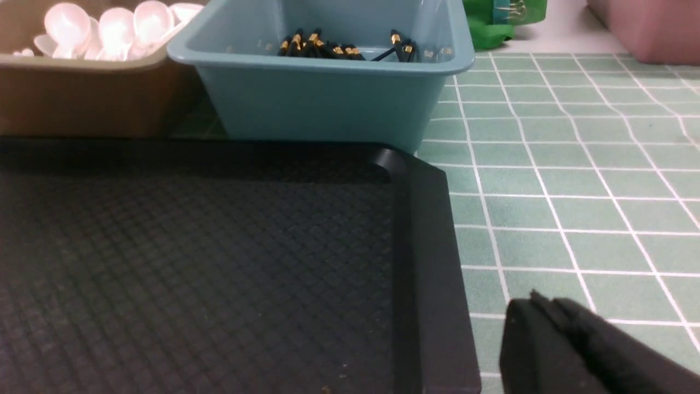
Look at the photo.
Prompt: Looking at this photo, is pixel (518, 176) farther from the camera than pixel (198, 119)?
A. No
B. Yes
Response: A

Prompt: Which one is closer to the lens, pixel (257, 328) or pixel (253, 140), in this image?
A. pixel (253, 140)
B. pixel (257, 328)
Response: B

Prompt: What is the Euclidean distance between pixel (289, 229) and pixel (257, 328)?
A. 8.6 centimeters
B. 14.2 centimeters
Response: A

